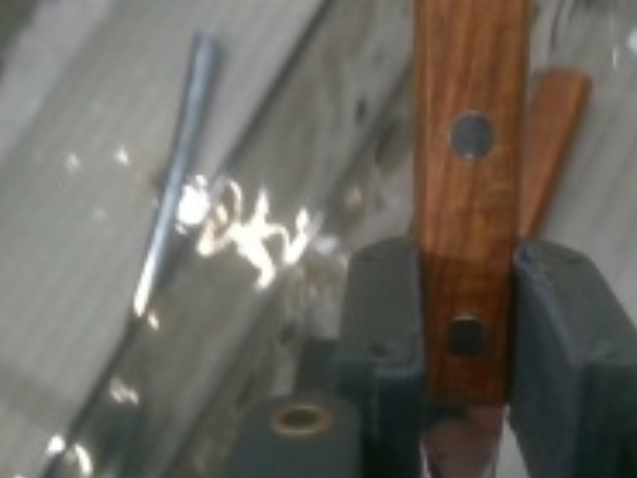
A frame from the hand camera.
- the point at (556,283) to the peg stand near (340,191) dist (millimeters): Peg stand not found.
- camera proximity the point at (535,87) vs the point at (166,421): point at (166,421)
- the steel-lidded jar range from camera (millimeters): Not in view.
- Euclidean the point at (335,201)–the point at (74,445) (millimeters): 75
